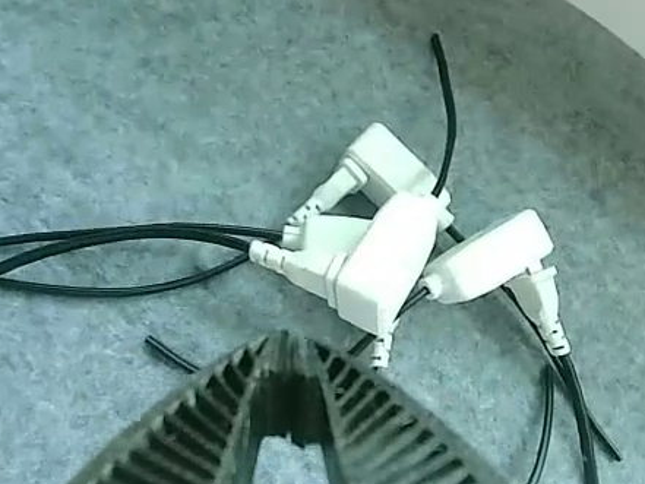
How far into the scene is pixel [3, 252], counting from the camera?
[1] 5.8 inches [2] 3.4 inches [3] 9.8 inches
[3] 9.8 inches
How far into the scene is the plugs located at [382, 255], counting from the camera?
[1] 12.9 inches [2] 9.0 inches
[2] 9.0 inches
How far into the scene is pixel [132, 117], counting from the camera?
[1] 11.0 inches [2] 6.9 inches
[1] 11.0 inches
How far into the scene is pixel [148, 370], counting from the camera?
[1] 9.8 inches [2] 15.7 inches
[1] 9.8 inches
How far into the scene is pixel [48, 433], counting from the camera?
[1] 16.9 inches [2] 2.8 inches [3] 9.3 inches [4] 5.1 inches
[3] 9.3 inches
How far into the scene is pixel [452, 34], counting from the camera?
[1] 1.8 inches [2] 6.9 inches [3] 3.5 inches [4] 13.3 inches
[4] 13.3 inches
